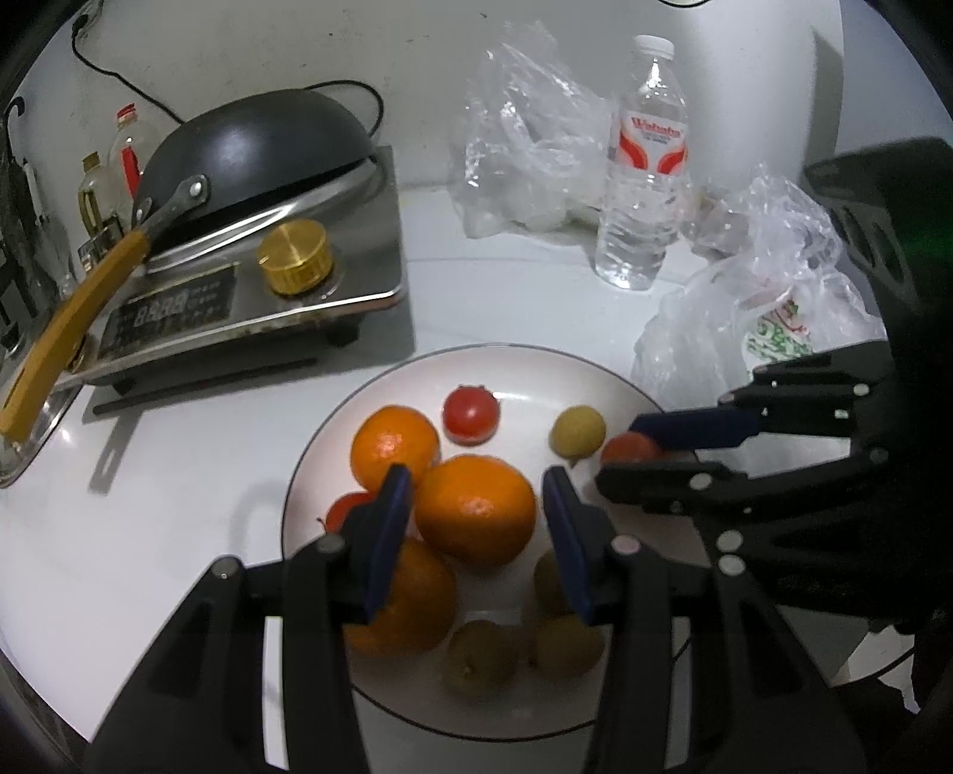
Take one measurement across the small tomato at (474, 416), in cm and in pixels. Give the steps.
True span: about 2.8 cm
Edge pixels: (441, 416), (500, 416)
Apparent span = 500 - 441 = 59 px
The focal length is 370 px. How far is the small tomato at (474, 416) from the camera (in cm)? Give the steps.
Distance = focal length * true span / apparent span = 370 * 2.8 / 59 = 17.6 cm
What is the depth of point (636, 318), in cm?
26.7
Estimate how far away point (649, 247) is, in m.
0.269
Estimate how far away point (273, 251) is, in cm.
15.3
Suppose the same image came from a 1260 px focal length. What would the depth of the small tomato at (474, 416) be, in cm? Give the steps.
Distance = focal length * true span / apparent span = 1260 * 2.8 / 59 = 59.8 cm
